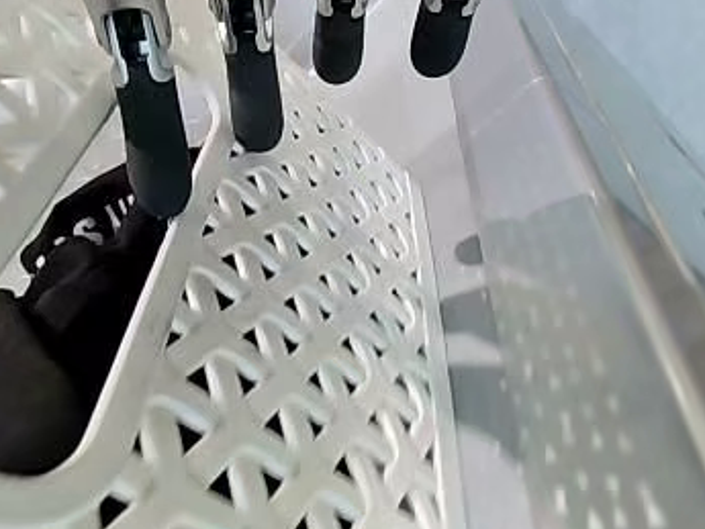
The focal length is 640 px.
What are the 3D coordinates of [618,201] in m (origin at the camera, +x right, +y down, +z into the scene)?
(0.076, -0.019, 0.196)

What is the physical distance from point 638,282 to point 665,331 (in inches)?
0.57

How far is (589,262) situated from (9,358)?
0.476 ft

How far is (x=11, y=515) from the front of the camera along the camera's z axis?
0.078m

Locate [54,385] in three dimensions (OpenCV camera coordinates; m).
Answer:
(-0.074, 0.030, 0.155)

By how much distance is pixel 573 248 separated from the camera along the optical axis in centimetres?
17.7

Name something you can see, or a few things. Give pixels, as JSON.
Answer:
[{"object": "handle cut-out", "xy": [29, 380]}]

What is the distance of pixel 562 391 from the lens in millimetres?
152

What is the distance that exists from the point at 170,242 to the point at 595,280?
4.00 inches

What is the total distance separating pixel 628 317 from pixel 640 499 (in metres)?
0.040

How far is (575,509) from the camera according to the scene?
0.134 meters

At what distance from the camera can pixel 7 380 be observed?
0.147 meters

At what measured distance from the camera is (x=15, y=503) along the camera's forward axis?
0.258 ft

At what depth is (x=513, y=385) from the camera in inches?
6.54

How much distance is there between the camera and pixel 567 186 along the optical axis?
0.196 meters
